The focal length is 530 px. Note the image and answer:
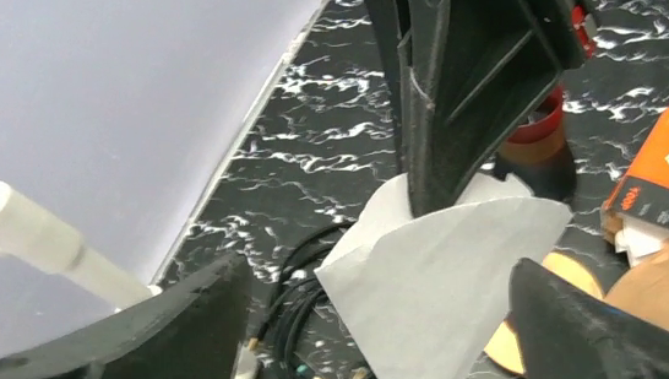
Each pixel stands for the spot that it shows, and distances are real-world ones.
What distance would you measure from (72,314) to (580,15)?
647mm

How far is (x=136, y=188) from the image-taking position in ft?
2.28

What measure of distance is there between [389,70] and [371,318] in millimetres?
89

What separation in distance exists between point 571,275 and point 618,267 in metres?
0.05

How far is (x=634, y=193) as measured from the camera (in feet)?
1.51

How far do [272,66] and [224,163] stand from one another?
186 mm

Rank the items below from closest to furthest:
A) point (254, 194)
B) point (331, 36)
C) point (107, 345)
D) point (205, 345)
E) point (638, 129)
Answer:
point (107, 345), point (205, 345), point (638, 129), point (254, 194), point (331, 36)

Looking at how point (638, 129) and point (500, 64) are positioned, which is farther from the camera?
point (638, 129)

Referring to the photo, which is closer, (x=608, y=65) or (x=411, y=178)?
(x=411, y=178)

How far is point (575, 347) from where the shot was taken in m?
0.09

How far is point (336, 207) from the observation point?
65.6 centimetres

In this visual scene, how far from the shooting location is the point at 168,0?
0.70 m

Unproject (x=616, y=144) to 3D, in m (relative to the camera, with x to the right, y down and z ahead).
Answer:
(0.311, -0.050, 0.554)

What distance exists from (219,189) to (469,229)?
618mm

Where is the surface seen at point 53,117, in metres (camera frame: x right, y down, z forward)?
(-0.303, -0.078, 0.606)

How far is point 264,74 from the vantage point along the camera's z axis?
2.790 feet

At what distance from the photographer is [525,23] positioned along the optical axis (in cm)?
18.7

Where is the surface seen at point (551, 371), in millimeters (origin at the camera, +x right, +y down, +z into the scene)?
(46, 38, 106)

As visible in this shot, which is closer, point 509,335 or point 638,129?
point 509,335

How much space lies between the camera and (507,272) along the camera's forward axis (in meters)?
0.18

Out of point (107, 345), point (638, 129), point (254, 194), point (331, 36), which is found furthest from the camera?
point (331, 36)

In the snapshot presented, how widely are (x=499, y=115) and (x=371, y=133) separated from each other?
19.95 inches

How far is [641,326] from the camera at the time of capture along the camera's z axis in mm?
89
